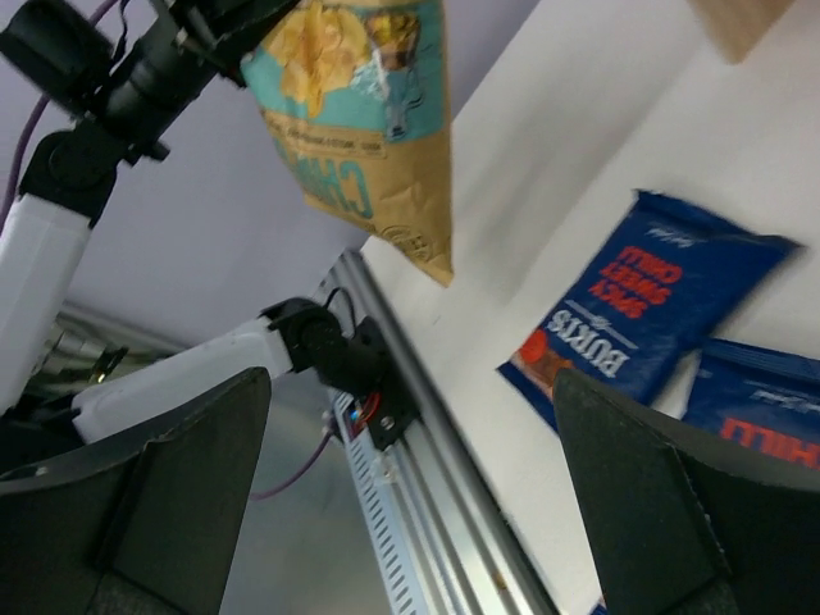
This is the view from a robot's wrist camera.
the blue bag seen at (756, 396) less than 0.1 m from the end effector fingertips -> no
